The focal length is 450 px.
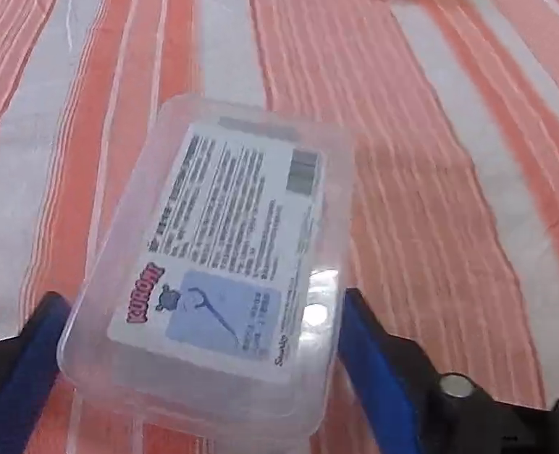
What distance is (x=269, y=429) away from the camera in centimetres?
9.0

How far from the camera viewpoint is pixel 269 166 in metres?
0.117

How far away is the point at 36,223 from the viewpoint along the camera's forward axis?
13.1 centimetres

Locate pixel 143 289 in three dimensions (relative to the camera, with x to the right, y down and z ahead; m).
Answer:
(-0.030, 0.014, 0.094)

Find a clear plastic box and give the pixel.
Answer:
[216, 266]

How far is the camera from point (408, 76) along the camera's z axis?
20.4 centimetres

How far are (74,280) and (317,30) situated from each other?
0.555 ft

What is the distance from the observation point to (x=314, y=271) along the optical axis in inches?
4.12

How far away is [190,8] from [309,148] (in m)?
0.135

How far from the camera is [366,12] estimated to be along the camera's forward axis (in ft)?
0.758

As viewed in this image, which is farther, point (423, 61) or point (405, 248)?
point (423, 61)

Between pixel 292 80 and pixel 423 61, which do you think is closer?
pixel 292 80

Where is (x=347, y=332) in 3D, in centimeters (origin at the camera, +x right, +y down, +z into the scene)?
(1.8, 2.8, 11.5)

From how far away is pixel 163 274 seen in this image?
0.316 feet

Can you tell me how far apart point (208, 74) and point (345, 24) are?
0.088 metres

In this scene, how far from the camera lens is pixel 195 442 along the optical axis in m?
0.106

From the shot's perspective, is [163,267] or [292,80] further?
[292,80]

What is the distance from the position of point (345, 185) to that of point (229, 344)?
53 mm
